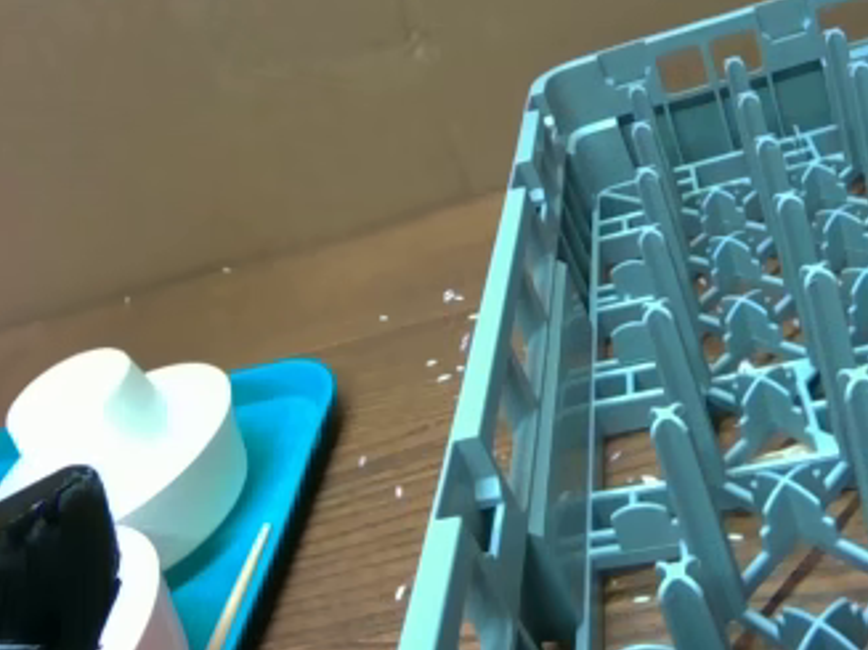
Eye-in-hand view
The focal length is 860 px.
Prompt: After exchanging the two side halves of this picture, would the left half contain the cup at x=126, y=441? Format: JSON
Response: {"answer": "no"}

Prompt: In a sideways sweep starting at the far right edge of the camera view, does the gripper line up with the cup at x=126, y=441 before or after its current spot? Format: JSON
Response: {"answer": "after"}

